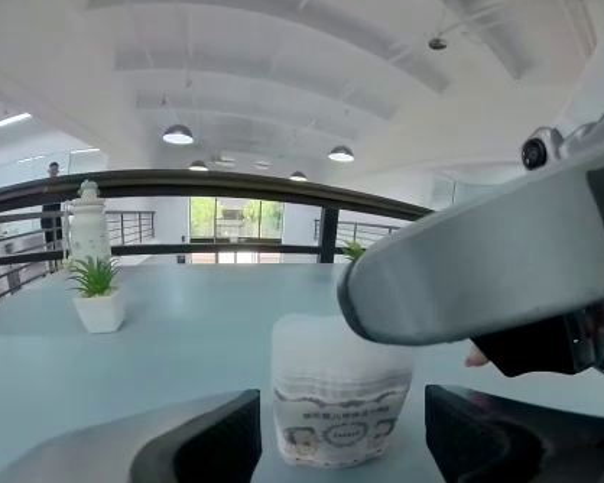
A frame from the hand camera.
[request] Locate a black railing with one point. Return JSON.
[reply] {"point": [200, 181]}
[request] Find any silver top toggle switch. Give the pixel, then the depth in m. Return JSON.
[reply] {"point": null, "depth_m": null}
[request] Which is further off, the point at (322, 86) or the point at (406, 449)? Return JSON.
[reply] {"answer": "point at (322, 86)"}
